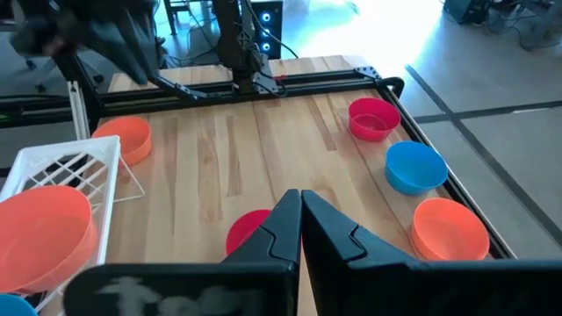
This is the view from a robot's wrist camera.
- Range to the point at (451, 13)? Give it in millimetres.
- From the viewpoint of this photo, the point at (451, 13) is 3235 millimetres away.
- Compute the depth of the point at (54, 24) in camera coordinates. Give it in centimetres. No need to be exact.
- Relative to the camera, the point at (54, 24) sits at a depth of 26 centimetres.
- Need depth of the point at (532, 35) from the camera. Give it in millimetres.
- The point at (532, 35) appears at a camera distance of 2821 millimetres.
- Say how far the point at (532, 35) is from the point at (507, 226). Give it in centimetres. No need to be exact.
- Straight-line distance, the point at (532, 35) to the point at (507, 226): 241 centimetres.
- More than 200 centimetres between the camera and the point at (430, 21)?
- Yep.
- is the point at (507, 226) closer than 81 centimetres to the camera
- Nope.
